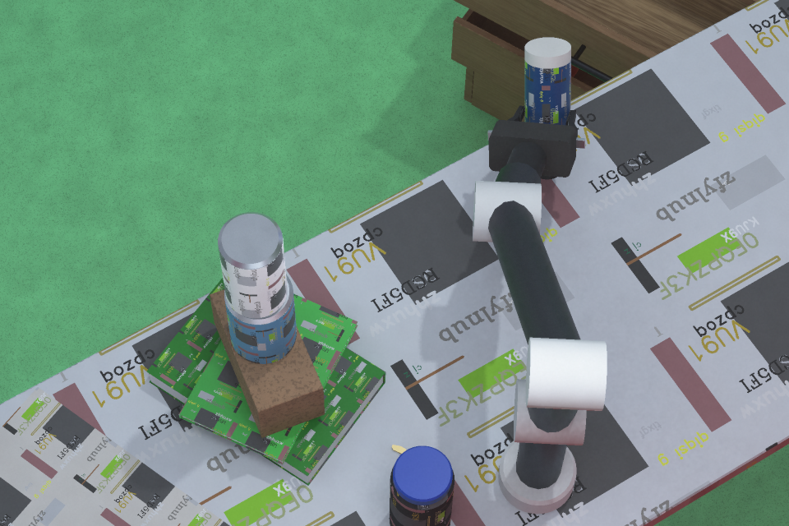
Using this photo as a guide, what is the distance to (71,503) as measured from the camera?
2218 mm

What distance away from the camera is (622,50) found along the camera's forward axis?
9.086 feet

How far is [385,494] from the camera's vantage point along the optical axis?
2.227 metres

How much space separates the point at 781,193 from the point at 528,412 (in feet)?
1.850

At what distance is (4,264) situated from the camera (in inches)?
129.75

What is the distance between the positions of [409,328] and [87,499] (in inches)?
16.77

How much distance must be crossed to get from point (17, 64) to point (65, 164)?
9.02 inches

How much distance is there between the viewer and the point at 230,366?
2253 mm

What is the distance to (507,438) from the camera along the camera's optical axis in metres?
2.260

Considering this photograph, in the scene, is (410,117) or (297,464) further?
(410,117)

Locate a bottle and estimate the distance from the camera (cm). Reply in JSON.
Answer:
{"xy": [547, 81], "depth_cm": 230.6}

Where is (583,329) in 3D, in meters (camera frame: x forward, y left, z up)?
(2.326, -0.225, -0.079)

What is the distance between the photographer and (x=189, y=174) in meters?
3.379

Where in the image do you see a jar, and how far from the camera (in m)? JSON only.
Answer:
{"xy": [422, 488], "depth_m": 2.071}

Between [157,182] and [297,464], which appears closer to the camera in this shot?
[297,464]

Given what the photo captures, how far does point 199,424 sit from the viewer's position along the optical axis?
2.230 metres

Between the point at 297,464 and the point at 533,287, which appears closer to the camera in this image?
the point at 533,287

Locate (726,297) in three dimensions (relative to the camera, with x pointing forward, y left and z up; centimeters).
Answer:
(234.6, -39.9, -4.2)

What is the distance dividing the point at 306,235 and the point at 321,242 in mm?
953
